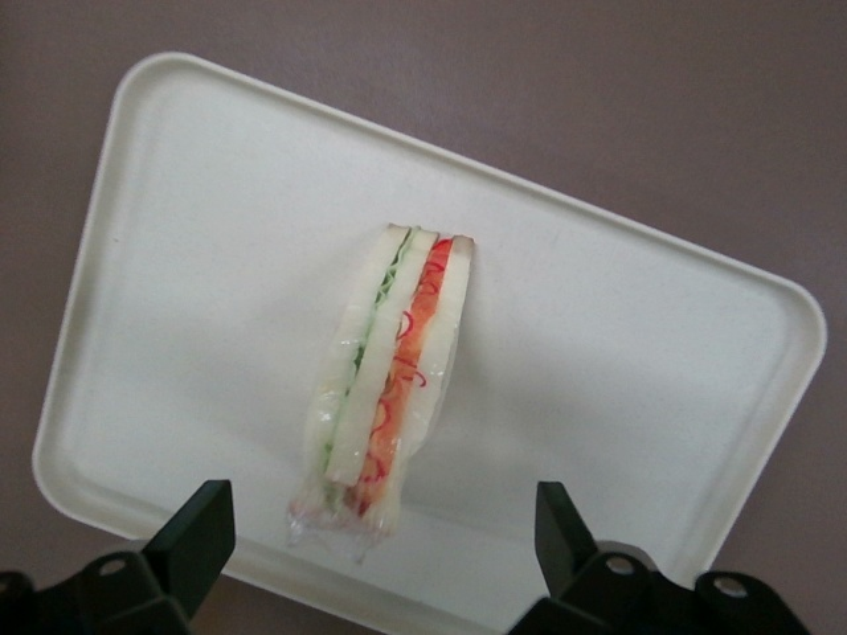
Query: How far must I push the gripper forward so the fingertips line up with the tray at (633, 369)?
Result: 11.4 centimeters
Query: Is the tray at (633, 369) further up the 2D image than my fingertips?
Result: yes
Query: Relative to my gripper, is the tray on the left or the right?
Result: right
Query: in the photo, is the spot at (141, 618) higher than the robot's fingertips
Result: no
